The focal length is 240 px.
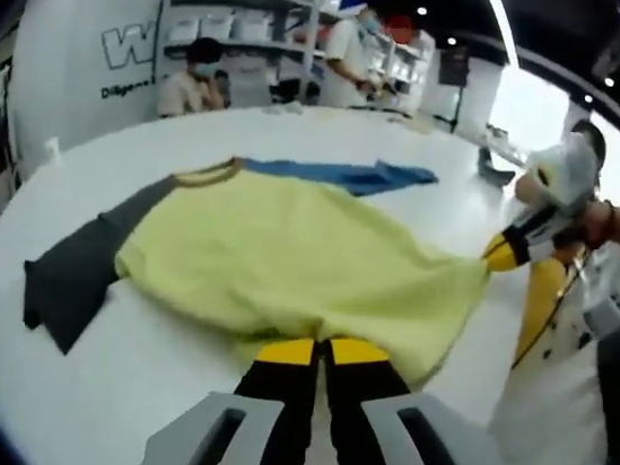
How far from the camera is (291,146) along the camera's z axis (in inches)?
21.53

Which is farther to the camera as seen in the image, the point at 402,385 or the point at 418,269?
the point at 418,269

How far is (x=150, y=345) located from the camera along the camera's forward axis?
0.140 metres

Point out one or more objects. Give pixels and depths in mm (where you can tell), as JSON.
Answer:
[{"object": "white table", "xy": [88, 389]}, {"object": "yellow T-shirt", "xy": [291, 254], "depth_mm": 242}]

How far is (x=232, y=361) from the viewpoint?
0.146 metres

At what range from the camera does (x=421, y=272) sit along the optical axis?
0.731 feet

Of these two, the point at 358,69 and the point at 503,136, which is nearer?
the point at 358,69

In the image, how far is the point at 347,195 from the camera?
340mm

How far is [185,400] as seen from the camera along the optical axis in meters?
0.115

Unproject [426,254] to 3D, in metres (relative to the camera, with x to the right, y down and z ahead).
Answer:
(0.136, 0.026, 0.258)

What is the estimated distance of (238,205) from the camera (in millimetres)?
304

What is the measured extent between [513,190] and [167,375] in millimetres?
1002

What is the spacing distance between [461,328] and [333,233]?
0.583ft

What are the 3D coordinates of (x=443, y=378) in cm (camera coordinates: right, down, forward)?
(10.5, 11.8, 14.4)

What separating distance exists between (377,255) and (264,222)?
13.5 centimetres

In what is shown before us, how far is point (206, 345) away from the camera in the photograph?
0.500 feet

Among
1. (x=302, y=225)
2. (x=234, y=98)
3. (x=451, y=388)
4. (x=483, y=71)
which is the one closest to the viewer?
(x=451, y=388)

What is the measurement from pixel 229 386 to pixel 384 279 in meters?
0.165
